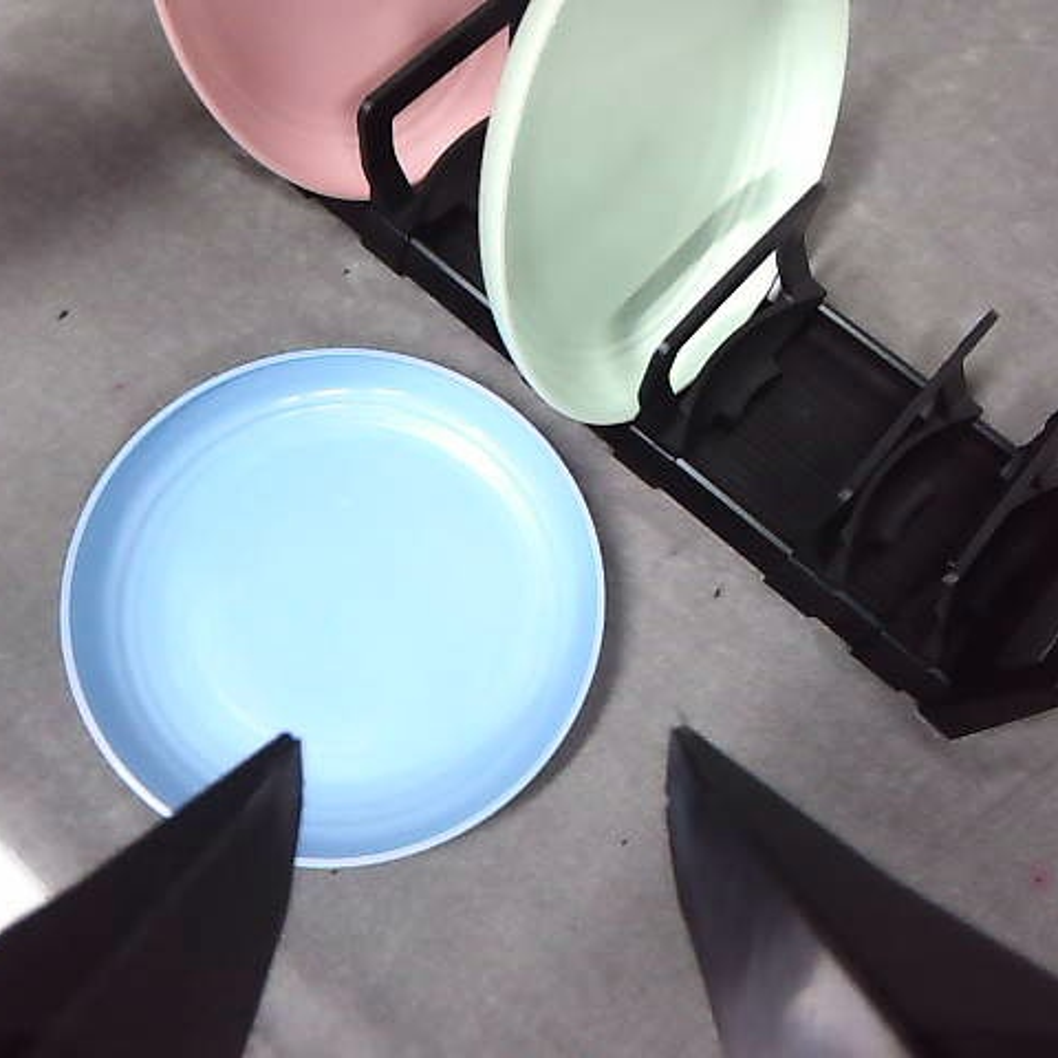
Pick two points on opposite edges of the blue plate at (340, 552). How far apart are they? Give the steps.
Actual size ≈ 19.9 cm
Opposite edges: (86, 509), (583, 695)
Apparent size = √((583 - 86)² + (695 - 509)²) = 531 px
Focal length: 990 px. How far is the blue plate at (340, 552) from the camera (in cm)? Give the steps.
Depth = focal length · actual size / apparent size = 990 · 19.9 / 531 = 37.1 cm
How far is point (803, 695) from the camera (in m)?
0.40
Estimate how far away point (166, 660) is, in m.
0.38
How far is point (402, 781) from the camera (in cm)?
37.3
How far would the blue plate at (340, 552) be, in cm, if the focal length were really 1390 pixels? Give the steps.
Depth = focal length · actual size / apparent size = 1390 · 19.9 / 531 = 52.1 cm
